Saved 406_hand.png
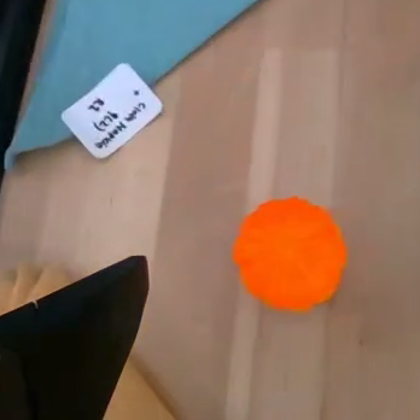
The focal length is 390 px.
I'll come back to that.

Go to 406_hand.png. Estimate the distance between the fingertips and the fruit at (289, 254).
Measured at the fingertips, my distance to the fruit at (289, 254) is 5.4 centimetres.
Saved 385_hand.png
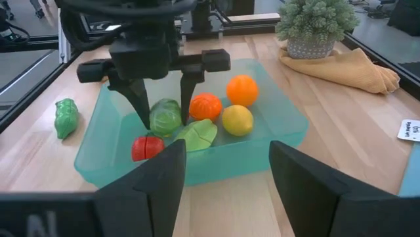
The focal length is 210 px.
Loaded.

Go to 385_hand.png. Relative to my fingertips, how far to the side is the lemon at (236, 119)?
The horizontal offset in the image from the tool tip to the lemon at (236, 119) is 2.6 centimetres to the right.
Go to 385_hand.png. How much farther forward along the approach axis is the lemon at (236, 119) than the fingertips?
The axial distance from the jaws to the lemon at (236, 119) is 17.8 centimetres.
